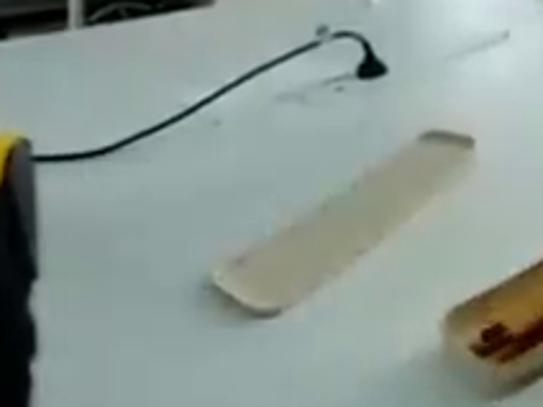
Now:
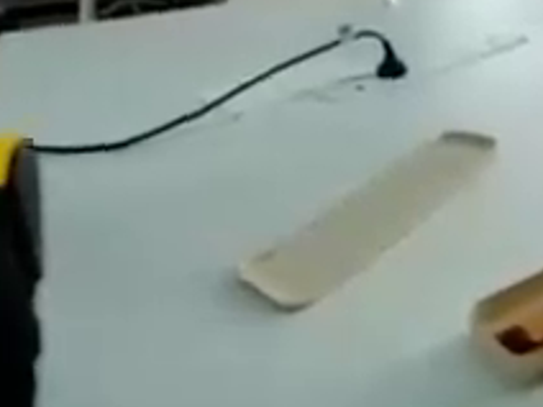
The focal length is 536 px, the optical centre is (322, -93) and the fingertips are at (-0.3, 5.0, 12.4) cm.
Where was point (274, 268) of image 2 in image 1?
[246, 274]
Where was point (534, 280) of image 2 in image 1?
[512, 283]
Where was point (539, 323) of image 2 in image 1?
[520, 319]
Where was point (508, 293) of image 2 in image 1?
[485, 298]
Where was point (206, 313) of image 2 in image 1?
[188, 318]
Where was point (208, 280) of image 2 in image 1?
[190, 284]
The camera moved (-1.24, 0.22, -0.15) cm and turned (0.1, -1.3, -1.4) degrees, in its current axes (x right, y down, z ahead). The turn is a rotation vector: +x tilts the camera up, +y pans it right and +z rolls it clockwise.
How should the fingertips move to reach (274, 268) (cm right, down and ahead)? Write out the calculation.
Same point in image 1: (246, 274)
Lens distortion: too large to triangulate
Depth by eye ≈ 27.4 cm
Right of the camera ≈ -3.0 cm
Down from the camera ≈ 22.2 cm
Offset = (right, down, depth) - fingertips = (-3.0, 22.2, 27.4) - (-0.3, 5.0, 12.4) = (-2.7, 17.2, 15.0) cm
Would closing now pinch that exact spot? no
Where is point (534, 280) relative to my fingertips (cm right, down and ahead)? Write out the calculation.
Same point in image 1: (512, 283)
Lens distortion: too large to triangulate
Depth by eye ≈ 21.7 cm
Right of the camera ≈ 11.2 cm
Down from the camera ≈ 19.8 cm
Offset = (right, down, depth) - fingertips = (11.2, 19.8, 21.7) - (-0.3, 5.0, 12.4) = (11.5, 14.8, 9.3) cm
Would closing now pinch that exact spot? no
